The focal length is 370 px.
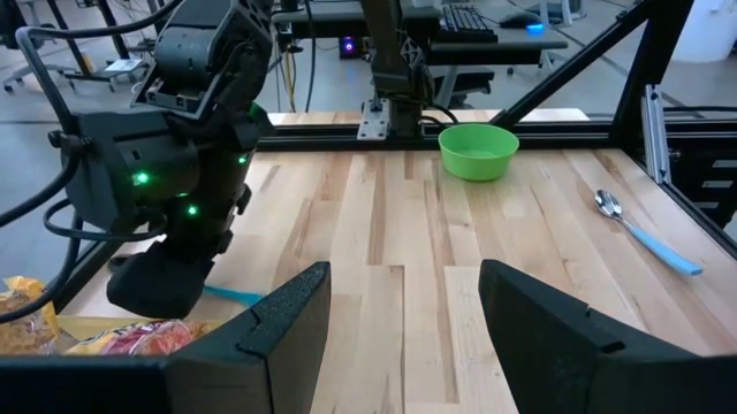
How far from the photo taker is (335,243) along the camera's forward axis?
46.1cm

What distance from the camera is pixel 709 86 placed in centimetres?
314.6

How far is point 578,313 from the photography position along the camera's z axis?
2.83 inches

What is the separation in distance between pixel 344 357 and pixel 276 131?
0.492 m

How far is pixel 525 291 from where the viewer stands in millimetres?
83

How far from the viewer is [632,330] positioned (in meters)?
0.066

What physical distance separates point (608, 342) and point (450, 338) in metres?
0.301

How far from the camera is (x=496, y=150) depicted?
0.595 meters

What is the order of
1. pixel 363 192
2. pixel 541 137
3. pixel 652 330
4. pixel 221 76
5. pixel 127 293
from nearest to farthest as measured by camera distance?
pixel 221 76, pixel 127 293, pixel 652 330, pixel 363 192, pixel 541 137

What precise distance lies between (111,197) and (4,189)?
10.320 feet

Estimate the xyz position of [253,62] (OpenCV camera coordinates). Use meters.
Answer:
(-0.087, -0.109, 0.273)

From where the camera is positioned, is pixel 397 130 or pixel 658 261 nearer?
pixel 658 261

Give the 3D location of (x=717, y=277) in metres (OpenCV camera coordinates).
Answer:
(0.363, 0.071, 0.388)

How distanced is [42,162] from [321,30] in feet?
9.277

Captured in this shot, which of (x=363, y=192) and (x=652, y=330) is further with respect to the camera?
(x=363, y=192)

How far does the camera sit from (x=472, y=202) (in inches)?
20.27

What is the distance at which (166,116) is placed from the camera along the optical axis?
25.4 cm

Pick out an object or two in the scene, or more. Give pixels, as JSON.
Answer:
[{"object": "green bowl", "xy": [478, 150]}]
